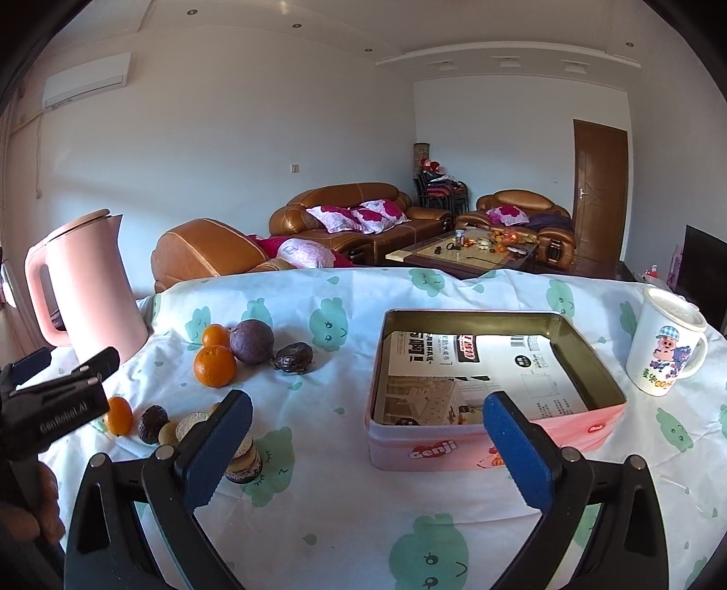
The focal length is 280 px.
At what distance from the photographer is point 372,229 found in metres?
2.53

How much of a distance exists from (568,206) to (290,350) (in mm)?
4386

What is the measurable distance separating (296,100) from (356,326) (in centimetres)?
306.8

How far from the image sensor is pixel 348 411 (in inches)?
8.67

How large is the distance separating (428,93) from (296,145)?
110.30 inches

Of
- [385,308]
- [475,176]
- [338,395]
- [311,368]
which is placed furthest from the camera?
[475,176]

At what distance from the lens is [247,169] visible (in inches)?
84.73

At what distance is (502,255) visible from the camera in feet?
5.49

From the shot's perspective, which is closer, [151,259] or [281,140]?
[151,259]

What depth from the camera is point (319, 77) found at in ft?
7.62

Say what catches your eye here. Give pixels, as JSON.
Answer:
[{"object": "white cartoon mug", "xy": [666, 341]}]

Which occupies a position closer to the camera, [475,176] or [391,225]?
[391,225]

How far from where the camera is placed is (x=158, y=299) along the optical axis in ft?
1.16

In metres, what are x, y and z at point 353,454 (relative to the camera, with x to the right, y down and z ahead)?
(-0.009, 0.102, 0.183)

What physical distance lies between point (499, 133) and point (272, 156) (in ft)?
10.71

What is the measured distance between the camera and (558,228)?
8.756ft

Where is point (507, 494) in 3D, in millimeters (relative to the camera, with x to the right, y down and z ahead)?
(93, 119, 138)

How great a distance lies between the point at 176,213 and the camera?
5.818ft
